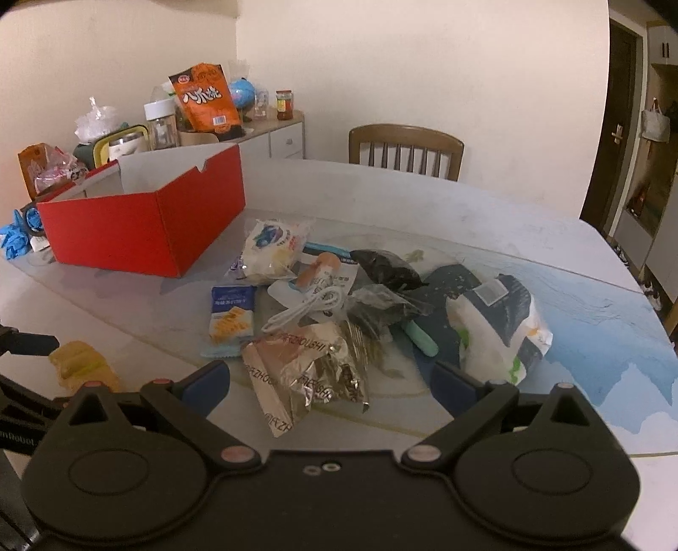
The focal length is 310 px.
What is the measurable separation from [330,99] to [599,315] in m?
1.194

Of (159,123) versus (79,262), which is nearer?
(79,262)

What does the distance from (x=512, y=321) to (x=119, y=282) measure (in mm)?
412

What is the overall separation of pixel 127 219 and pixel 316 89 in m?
1.102

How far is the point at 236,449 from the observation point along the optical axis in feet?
0.193

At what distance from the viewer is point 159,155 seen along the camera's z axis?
43.8 centimetres

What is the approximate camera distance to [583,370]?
0.216 metres

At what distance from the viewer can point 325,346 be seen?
0.654 feet

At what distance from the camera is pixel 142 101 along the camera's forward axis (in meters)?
0.743

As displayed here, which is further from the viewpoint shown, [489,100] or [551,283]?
[489,100]

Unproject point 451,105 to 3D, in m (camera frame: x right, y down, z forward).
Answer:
(0.442, -0.686, 0.945)

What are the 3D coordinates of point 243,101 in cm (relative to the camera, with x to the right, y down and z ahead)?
(-35.4, -78.7, 109.5)

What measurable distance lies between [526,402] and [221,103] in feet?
3.009

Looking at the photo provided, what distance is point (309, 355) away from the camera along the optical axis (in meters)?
0.197

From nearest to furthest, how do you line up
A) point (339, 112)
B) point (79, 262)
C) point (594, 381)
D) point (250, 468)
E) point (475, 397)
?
point (250, 468), point (475, 397), point (594, 381), point (79, 262), point (339, 112)

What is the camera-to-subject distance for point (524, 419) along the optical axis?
3.02 inches

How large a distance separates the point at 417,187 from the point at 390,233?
7.98 inches

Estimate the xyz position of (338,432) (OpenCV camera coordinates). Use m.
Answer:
(0.006, 0.092, 0.198)

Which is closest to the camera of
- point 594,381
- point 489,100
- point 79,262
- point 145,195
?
point 594,381

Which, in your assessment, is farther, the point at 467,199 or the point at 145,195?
the point at 467,199

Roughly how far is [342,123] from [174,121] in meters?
0.793

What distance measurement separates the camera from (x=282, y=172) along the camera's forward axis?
62.5cm

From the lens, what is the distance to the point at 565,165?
2.895 feet
